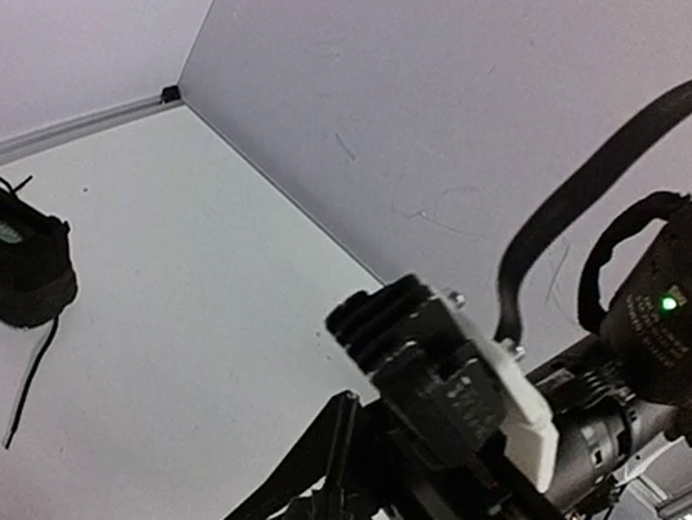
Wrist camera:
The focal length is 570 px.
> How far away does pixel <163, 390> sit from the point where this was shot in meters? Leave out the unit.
0.538
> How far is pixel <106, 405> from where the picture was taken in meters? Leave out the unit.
0.495
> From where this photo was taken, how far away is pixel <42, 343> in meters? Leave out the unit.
0.498
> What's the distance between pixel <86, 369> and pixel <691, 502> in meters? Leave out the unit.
0.841
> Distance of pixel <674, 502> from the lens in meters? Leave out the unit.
0.736
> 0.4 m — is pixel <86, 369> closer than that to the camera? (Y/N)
N
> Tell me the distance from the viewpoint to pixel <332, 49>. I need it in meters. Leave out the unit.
0.750
